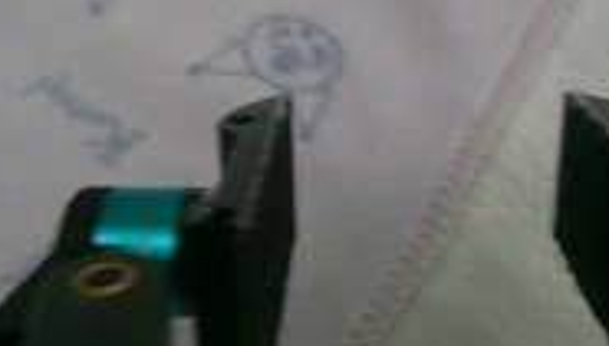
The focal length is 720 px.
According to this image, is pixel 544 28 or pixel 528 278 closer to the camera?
pixel 528 278

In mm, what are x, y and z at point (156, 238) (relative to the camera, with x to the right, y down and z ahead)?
(-16, 7, 78)

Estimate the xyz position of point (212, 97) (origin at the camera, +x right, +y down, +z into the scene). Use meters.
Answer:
(-0.018, -0.015, 0.142)

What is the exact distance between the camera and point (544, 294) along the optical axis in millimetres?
119

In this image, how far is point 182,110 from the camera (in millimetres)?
141

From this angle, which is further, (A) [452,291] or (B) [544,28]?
(B) [544,28]

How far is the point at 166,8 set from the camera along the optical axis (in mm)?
153

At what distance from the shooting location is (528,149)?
0.131 m

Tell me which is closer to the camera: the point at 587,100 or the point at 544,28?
the point at 587,100

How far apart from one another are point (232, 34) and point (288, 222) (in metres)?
0.067

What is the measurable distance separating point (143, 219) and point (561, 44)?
0.323 feet

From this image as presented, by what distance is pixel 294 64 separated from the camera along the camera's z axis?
14.4cm

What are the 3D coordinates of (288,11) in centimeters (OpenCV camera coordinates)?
(-0.3, -3.4, 15.1)

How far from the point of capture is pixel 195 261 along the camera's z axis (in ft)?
0.243

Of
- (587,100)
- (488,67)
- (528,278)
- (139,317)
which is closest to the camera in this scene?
(139,317)

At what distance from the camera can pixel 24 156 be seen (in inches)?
5.45

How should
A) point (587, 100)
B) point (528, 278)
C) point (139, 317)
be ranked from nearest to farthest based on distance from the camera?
point (139, 317), point (587, 100), point (528, 278)

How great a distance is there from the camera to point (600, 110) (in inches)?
3.49

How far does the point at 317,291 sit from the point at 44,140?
0.199ft

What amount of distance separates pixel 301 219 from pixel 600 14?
77 millimetres

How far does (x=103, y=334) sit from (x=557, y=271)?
83 millimetres

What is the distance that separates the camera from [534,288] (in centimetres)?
11.9

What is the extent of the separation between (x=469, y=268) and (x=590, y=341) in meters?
0.022
